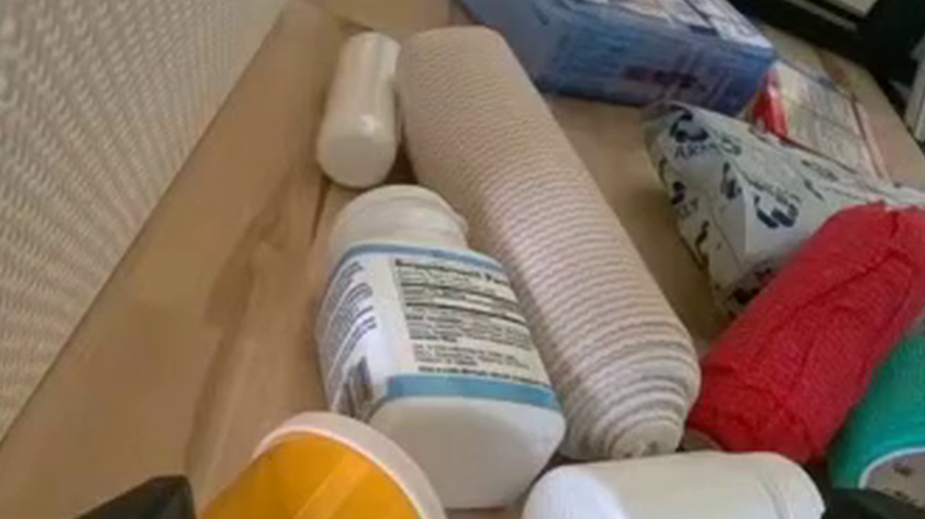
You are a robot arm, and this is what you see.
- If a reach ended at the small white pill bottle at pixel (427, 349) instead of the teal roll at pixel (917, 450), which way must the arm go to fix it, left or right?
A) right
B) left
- A) right
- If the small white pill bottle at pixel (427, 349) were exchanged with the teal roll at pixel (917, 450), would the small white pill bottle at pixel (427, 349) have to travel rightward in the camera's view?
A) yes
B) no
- A) yes
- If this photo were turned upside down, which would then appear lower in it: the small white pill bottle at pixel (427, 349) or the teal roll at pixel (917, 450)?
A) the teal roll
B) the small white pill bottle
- B) the small white pill bottle
